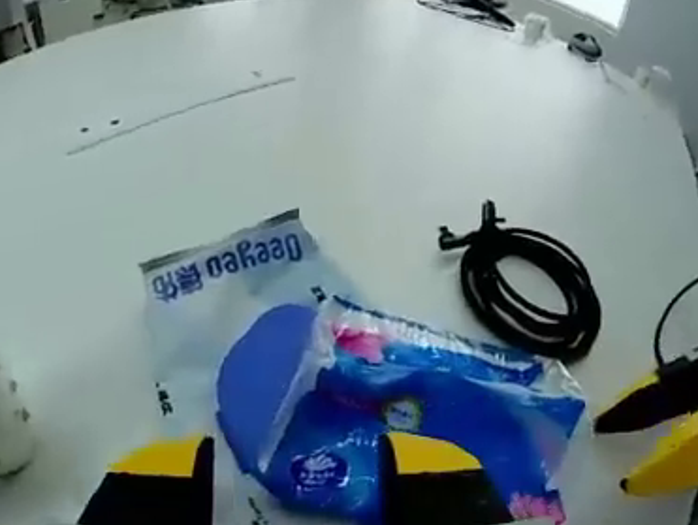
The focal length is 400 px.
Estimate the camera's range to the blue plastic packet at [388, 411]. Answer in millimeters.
It's roughly 161 mm from the lens.
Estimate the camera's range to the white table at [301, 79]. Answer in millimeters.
It's roughly 464 mm from the lens.
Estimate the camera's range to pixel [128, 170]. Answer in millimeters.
It's roughly 292 mm from the lens.
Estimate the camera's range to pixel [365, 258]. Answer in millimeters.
It's roughly 258 mm from the lens.
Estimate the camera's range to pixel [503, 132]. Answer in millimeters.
It's roughly 443 mm from the lens.
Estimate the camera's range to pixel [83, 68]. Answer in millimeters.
It's roughly 466 mm from the lens.
